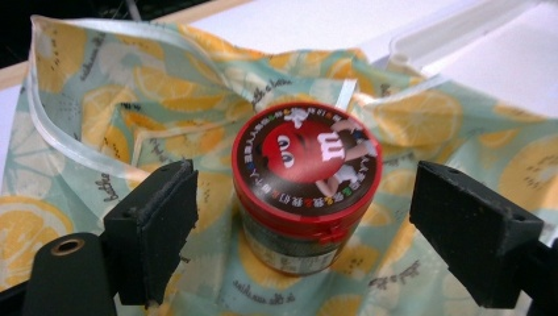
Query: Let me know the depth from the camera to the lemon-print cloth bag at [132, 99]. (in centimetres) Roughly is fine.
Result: About 19cm.
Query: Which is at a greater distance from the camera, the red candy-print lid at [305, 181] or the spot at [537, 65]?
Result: The spot at [537, 65] is more distant.
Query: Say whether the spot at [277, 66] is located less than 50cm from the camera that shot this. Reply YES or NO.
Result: YES
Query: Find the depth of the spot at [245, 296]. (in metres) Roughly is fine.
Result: Roughly 0.15m from the viewpoint.
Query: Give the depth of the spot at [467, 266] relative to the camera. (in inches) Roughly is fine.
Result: Depth: 3in.
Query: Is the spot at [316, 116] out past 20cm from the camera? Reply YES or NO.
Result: NO
